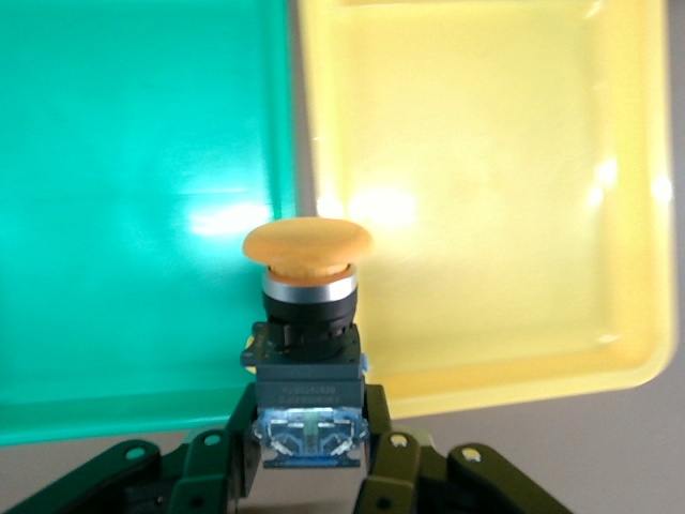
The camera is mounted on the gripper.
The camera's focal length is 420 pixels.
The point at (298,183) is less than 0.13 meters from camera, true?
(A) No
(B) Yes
(A)
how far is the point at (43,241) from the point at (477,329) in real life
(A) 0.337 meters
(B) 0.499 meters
(A)
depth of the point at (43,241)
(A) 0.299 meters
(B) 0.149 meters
(A)
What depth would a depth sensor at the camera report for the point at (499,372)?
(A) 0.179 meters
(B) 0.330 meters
(B)
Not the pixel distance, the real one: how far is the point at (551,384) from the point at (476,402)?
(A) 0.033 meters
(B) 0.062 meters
(B)
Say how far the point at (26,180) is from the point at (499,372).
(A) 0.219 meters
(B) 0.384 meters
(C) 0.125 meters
(B)
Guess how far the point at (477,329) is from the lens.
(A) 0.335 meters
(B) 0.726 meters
(A)
